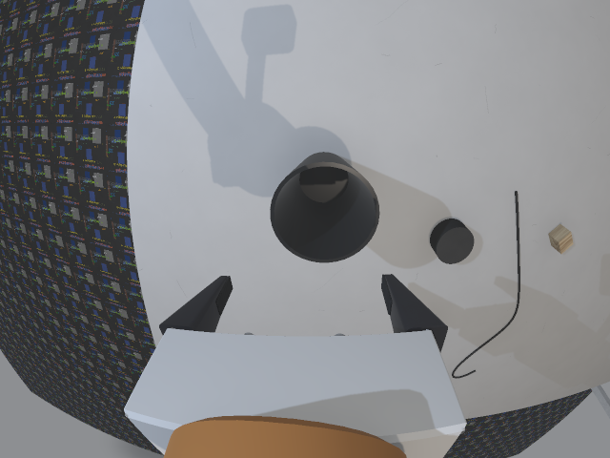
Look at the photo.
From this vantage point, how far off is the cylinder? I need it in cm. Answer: It's 29.7 cm away.
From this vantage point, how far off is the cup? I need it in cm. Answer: It's 27.7 cm away.
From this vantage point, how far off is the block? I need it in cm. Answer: It's 30.6 cm away.
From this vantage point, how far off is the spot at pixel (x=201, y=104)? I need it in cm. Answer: It's 24.2 cm away.
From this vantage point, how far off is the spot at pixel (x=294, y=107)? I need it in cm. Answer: It's 25.1 cm away.
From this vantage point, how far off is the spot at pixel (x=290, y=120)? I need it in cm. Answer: It's 25.6 cm away.
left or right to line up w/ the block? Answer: right
